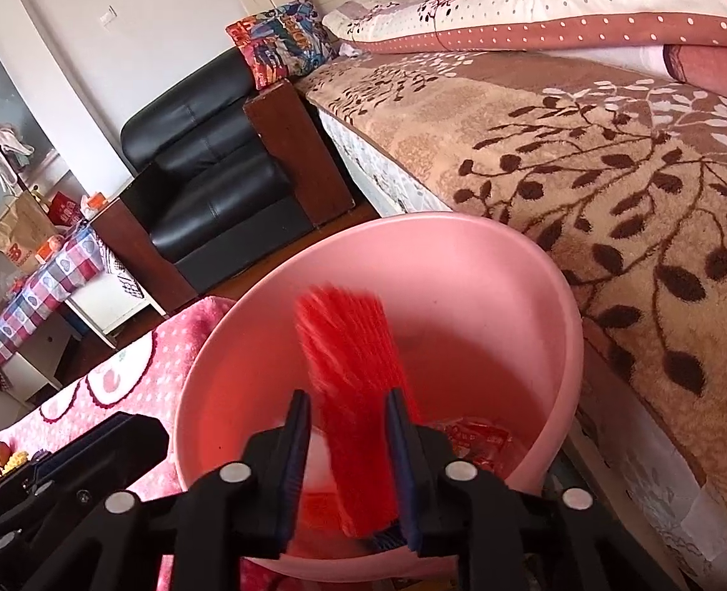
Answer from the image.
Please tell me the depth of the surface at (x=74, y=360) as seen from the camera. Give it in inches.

It's about 67.7in away.

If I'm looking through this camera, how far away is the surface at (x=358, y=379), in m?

Its depth is about 0.135m.

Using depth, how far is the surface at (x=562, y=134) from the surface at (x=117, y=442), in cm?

I get 35.6cm.

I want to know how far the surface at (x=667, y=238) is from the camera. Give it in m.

Somewhere near 0.166m.

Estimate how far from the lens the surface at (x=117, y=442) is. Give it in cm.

I'd say 10.1cm.

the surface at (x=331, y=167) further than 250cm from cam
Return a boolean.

False

